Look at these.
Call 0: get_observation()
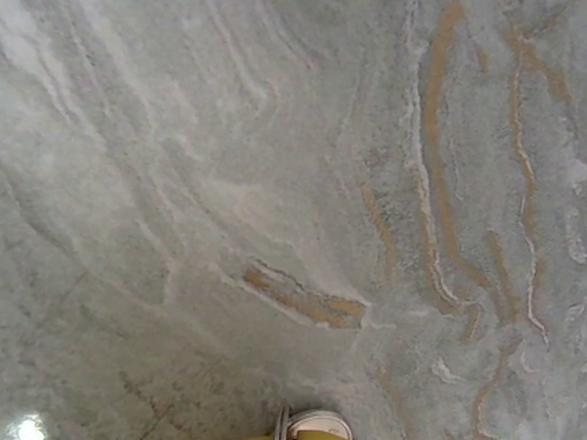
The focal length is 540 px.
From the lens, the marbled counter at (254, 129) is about 0.077 meters away.
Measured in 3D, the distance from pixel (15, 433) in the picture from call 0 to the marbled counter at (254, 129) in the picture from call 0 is 0.057 meters.
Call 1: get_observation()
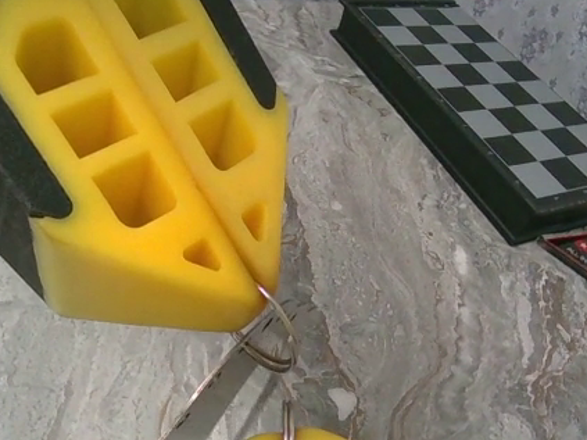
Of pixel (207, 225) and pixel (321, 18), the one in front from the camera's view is pixel (207, 225).
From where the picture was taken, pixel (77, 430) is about 0.291 meters away.
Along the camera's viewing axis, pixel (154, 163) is 0.088 meters out.
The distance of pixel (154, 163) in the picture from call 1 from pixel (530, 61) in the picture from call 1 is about 0.748 meters.
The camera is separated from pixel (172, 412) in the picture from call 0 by 0.086 meters.
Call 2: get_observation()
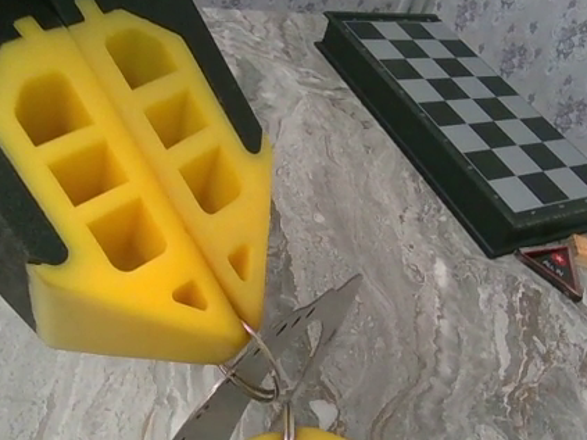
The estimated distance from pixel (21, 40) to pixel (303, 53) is 0.609 meters.
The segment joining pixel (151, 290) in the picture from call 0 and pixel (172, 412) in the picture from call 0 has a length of 0.023 meters.
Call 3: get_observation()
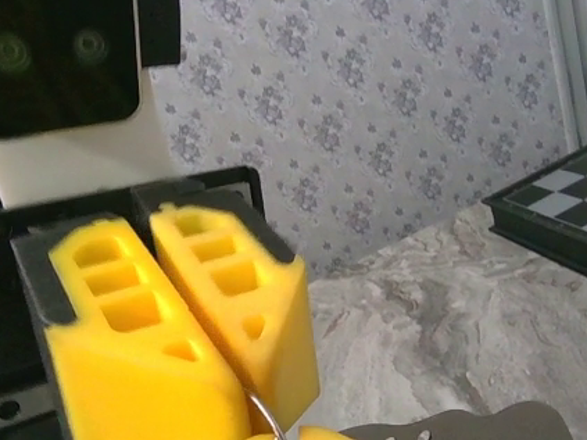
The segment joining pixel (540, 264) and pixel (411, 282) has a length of 0.140 meters.
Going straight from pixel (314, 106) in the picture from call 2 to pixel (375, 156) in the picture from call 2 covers 0.090 meters.
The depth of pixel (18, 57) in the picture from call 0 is 0.064 meters.
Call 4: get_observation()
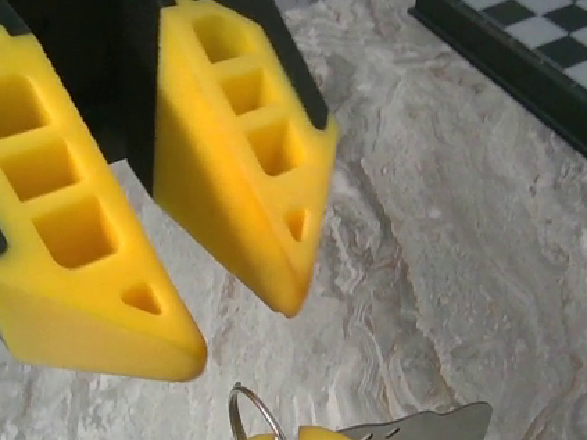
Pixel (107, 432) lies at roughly 0.343 meters from the camera.
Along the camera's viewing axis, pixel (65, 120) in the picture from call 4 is 0.090 meters out.
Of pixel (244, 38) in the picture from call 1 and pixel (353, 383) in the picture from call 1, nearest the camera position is pixel (244, 38) in the picture from call 1.
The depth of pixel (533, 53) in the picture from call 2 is 0.708 meters.
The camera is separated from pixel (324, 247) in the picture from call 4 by 0.426 meters.
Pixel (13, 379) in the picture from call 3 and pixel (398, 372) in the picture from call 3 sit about 0.415 meters from each other.
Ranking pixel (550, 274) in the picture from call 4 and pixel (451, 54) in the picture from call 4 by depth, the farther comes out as pixel (451, 54) in the picture from call 4.
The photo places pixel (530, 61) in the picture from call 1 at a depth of 0.728 meters.
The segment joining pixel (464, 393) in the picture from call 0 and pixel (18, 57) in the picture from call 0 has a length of 0.098 meters.
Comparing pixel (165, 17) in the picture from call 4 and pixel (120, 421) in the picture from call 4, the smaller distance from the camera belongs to pixel (165, 17) in the picture from call 4.
